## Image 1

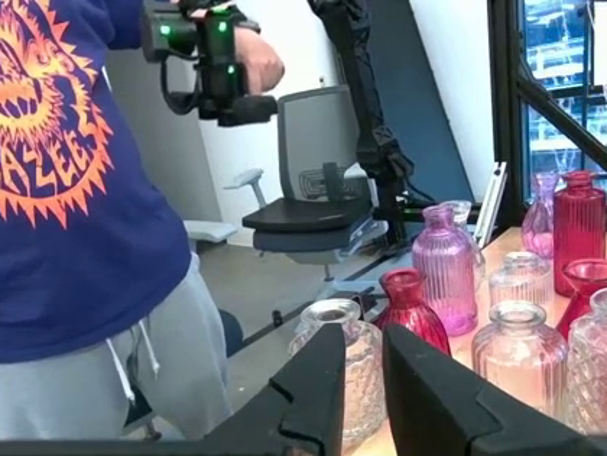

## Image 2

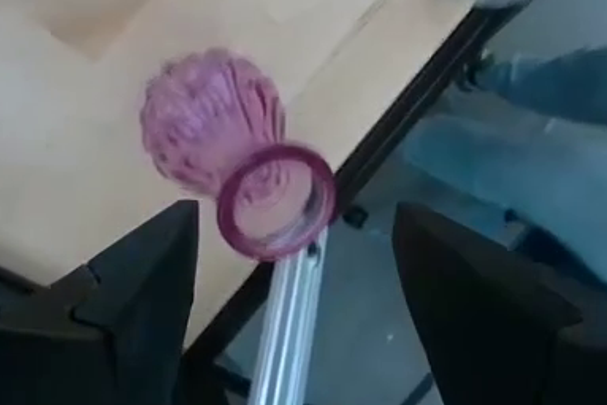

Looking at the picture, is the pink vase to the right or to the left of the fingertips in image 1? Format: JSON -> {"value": "right"}
